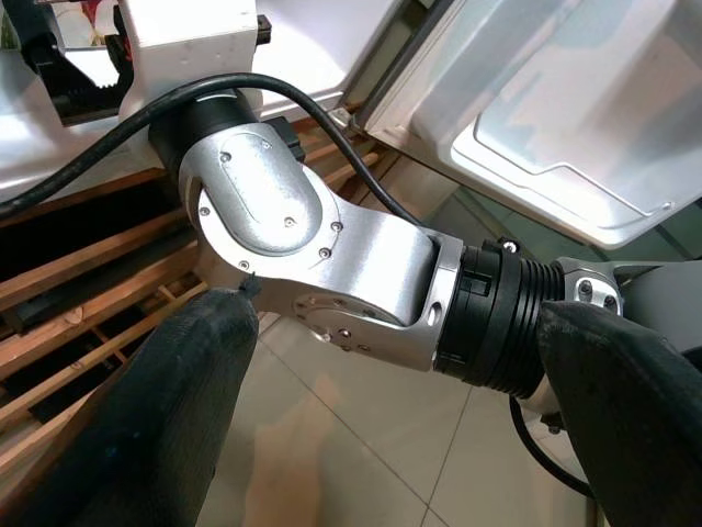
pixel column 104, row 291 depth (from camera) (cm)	24.9
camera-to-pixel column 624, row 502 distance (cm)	7.1
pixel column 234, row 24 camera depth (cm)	16.1
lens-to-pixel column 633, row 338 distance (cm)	7.6
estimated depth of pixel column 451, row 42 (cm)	38.6
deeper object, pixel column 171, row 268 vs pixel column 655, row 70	pixel column 655, row 70
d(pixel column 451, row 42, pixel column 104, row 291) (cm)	33.6
